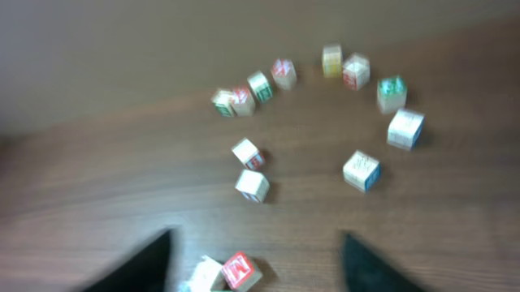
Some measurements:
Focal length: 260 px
How far does the TCP still need to travel forward to reach the level of the blue-faced cube at column 361, row 167? Tell me briefly.
Approximately 7.8 inches.
how far is the red-edged block at column 242, row 274 off the gripper line vertically in the hand cam
Tell me briefly.
7.0 inches down.
In this image, is the green-edged block at column 391, row 85 less than 20 inches from the tips of the fingers?
yes
What's the distance to the red-edged block at column 242, row 274 from the camera position? Tell me briefly.
Close to 11.3 inches.
Should the hand be moved left or right to match up with the red-edged block at column 242, row 274? Answer in a sentence.
Pretty sure it's left.
Quick one: lateral offset from the jaws to the blue-faced cube at column 361, row 167? Tell me briefly.
Probably 4.8 inches right.
